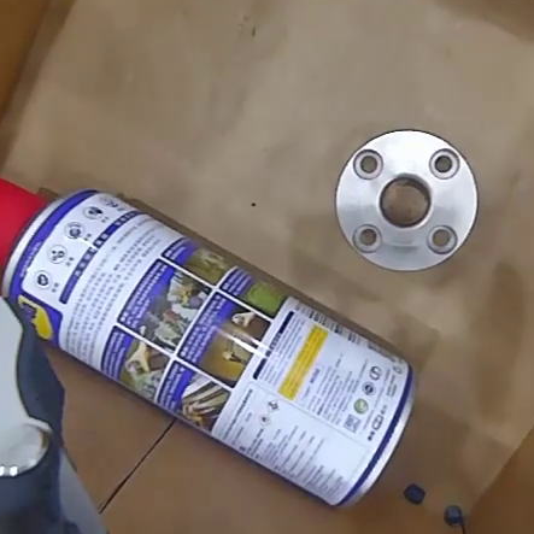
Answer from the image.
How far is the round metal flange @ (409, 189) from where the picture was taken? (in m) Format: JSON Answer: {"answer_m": 0.246}
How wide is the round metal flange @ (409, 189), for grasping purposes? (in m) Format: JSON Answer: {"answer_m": 0.056}
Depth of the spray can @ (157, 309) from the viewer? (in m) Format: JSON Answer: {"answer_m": 0.210}
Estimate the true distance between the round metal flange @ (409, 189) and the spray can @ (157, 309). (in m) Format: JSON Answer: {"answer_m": 0.114}
